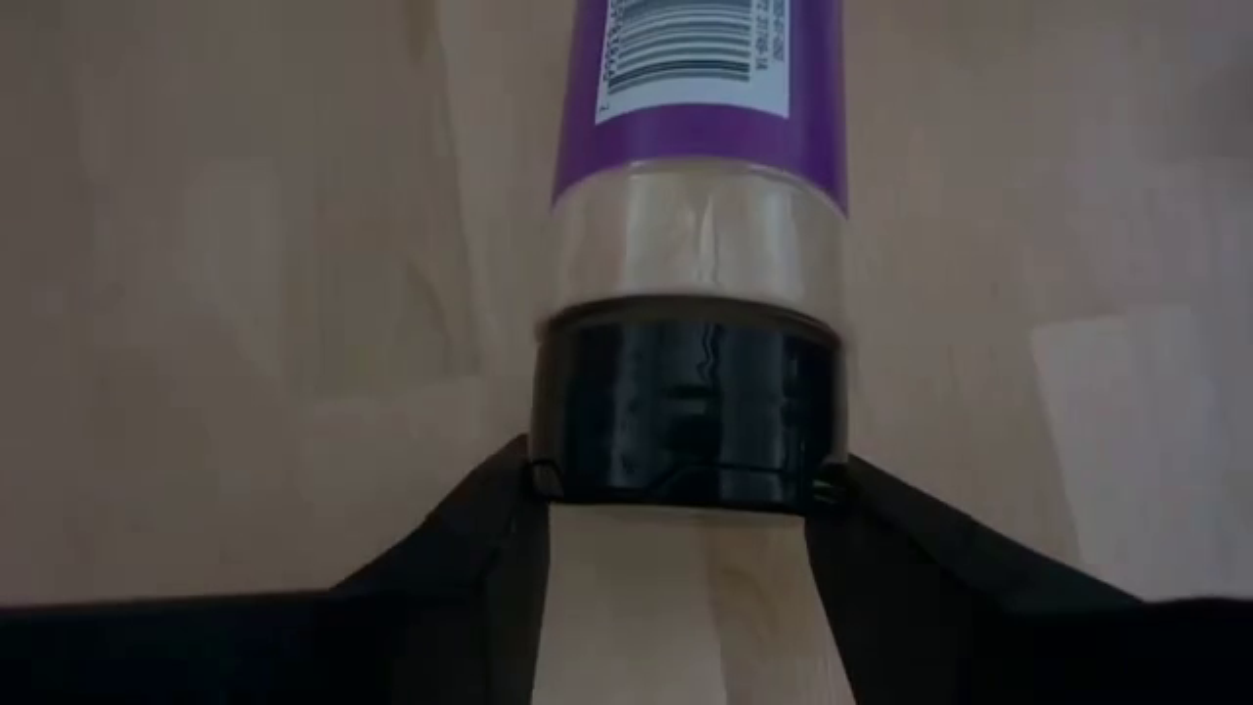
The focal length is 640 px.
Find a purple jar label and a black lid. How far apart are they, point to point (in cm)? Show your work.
Purple jar label: at (707, 77), depth ≈ 8.2 cm
Black lid: at (690, 408), depth ≈ 7.6 cm
Gap across the image ≈ 4.2 cm
Depth gap = 8.2 - 7.6 = 0.6 cm
Straight-line distance = √(gap across the image² + depth gap²) = √(4.2² + 0.6²) = 4.2 cm
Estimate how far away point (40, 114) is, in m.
0.146
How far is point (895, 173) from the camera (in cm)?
15.3
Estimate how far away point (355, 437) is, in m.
0.139
